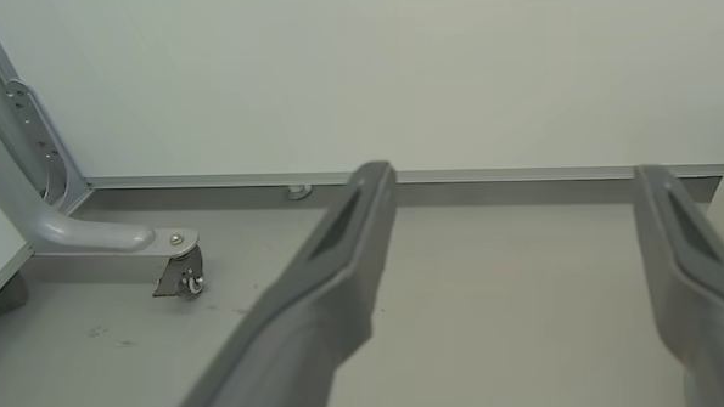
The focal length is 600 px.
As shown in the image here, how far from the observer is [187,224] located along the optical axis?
0.940 metres

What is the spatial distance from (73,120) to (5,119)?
74mm

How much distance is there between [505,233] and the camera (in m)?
0.769

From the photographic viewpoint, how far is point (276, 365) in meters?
0.076

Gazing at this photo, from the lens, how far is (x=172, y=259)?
2.609 ft

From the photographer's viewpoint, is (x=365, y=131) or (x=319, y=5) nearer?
(x=319, y=5)

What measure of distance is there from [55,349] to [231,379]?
0.821 m

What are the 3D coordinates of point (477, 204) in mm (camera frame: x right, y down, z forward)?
(160, 4, 822)

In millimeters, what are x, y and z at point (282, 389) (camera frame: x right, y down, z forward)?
(-8, 21, 73)

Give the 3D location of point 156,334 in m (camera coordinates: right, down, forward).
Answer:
(-0.234, 0.151, 0.783)

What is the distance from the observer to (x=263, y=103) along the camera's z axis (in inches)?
30.41

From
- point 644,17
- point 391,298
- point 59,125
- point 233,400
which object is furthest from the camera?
point 59,125

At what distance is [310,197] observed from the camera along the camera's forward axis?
921 millimetres

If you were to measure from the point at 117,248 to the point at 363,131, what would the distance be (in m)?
0.323

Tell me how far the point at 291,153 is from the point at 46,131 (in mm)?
326

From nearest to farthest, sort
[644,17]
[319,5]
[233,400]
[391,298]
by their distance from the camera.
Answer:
[233,400] → [644,17] → [319,5] → [391,298]

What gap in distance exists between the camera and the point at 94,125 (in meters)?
0.862

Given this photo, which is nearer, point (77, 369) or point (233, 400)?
point (233, 400)

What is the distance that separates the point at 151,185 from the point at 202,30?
0.278 meters

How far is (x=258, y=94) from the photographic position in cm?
76.4

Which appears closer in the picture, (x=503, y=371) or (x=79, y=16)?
(x=503, y=371)

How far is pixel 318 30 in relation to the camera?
0.686m

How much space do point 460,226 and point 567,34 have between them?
11.86 inches
